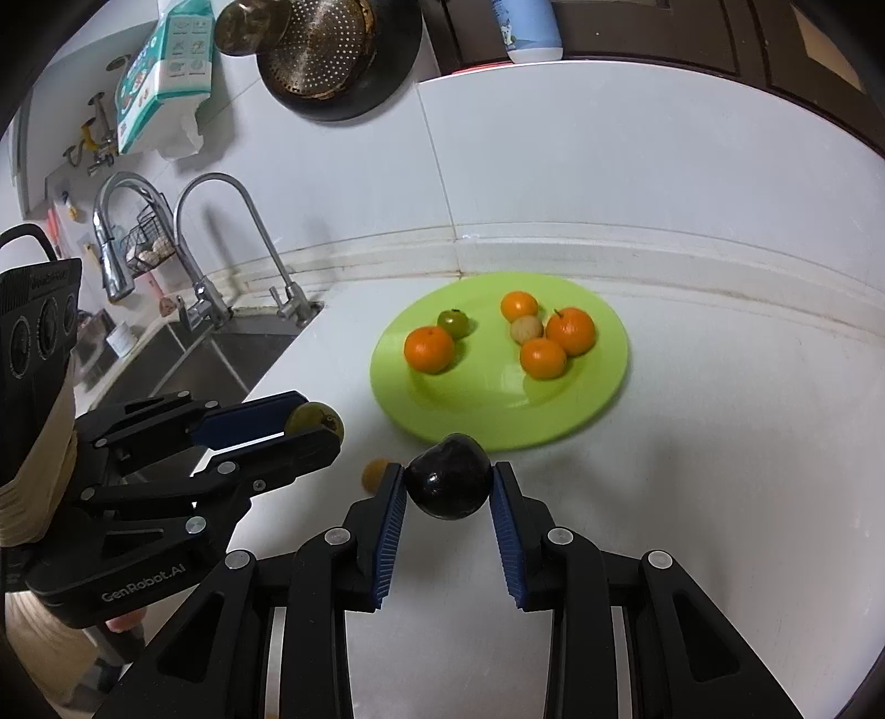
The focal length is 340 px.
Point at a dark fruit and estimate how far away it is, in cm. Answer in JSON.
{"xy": [447, 480], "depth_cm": 10.6}
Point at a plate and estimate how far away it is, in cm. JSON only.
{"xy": [484, 397], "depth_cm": 26.0}
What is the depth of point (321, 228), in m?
0.453
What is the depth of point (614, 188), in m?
0.281
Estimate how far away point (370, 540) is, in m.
0.077
